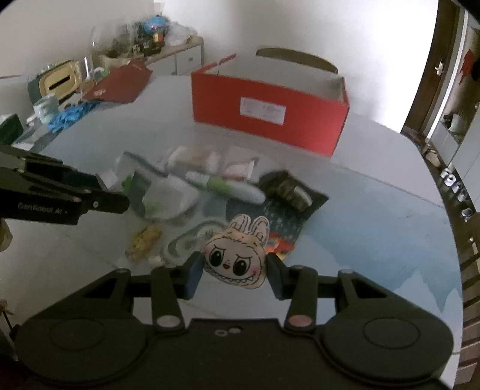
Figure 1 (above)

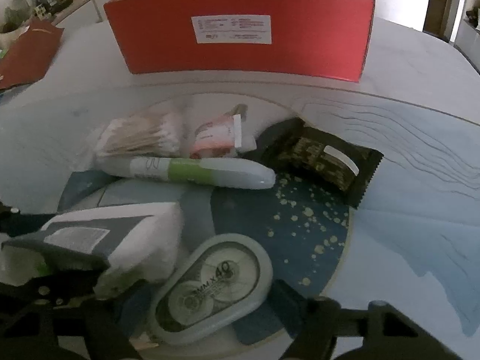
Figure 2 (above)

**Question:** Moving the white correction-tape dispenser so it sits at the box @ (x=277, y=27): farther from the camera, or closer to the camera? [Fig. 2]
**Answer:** farther

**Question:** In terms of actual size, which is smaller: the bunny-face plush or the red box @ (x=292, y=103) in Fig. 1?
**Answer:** bunny-face plush

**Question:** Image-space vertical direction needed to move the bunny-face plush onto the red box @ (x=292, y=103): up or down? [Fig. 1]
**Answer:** up

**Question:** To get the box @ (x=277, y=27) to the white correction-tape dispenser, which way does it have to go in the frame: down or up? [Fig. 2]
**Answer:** down

